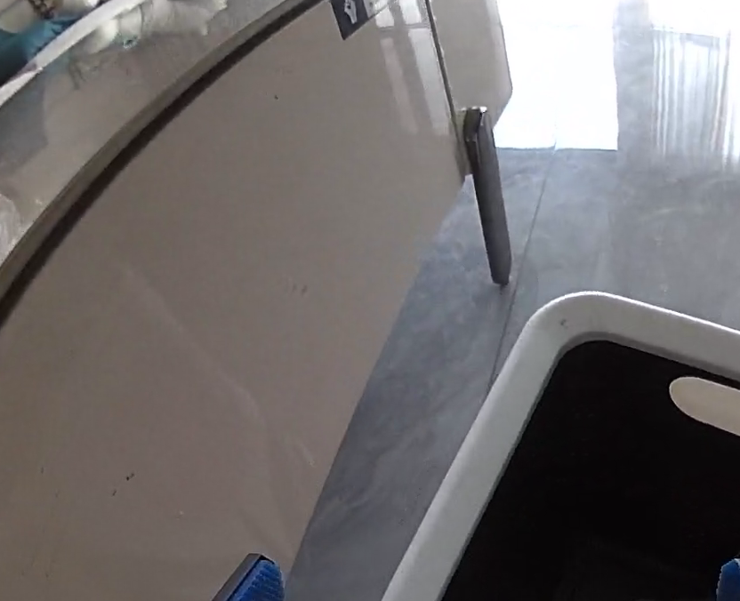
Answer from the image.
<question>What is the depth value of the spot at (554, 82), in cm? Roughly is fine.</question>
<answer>95 cm</answer>
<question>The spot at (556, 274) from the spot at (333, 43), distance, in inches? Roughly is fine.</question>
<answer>16 in</answer>
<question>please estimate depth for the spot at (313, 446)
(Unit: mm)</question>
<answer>313 mm</answer>
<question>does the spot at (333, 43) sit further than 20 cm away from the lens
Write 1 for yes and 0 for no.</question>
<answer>1</answer>
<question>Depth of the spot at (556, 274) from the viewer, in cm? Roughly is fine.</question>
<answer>60 cm</answer>
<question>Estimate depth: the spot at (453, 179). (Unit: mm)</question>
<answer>464 mm</answer>
